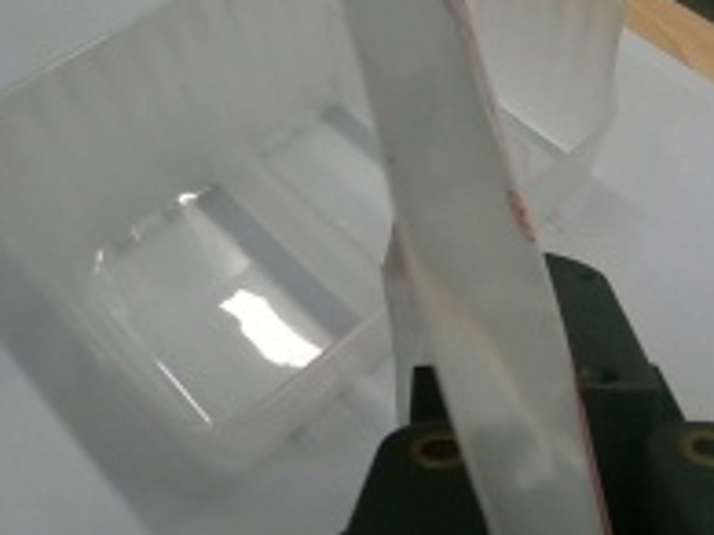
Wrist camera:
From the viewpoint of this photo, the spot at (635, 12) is 46.4cm away.
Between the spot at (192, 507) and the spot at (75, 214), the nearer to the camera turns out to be the spot at (192, 507).
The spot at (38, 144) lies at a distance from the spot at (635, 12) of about 33.9cm.
